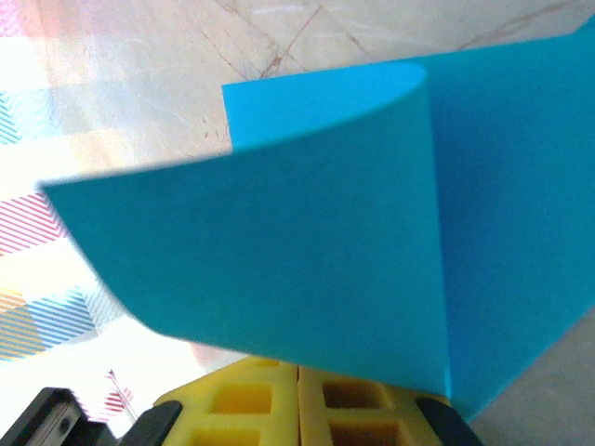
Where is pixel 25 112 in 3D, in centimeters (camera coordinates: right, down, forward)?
(-28.7, -11.9, 38.7)

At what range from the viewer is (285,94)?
0.067 metres

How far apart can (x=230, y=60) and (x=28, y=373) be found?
2.413 ft

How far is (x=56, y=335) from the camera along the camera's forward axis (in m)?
0.631

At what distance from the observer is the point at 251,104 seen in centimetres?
7.6

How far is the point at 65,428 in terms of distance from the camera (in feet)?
0.447

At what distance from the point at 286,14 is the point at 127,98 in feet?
0.317

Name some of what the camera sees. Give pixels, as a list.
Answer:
- sheet [307, 260]

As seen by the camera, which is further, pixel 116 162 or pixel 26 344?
pixel 26 344

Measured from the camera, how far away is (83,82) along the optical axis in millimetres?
178

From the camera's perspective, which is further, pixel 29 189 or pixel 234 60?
pixel 29 189

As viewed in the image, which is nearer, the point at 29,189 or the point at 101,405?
the point at 29,189

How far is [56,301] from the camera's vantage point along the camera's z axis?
633 mm

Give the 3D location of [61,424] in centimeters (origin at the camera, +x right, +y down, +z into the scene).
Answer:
(-8.6, 7.4, 13.4)

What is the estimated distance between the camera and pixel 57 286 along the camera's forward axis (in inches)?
24.98

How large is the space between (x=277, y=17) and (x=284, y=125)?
0.019 m

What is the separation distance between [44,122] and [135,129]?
0.233 m

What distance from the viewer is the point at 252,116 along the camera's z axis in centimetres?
7.7
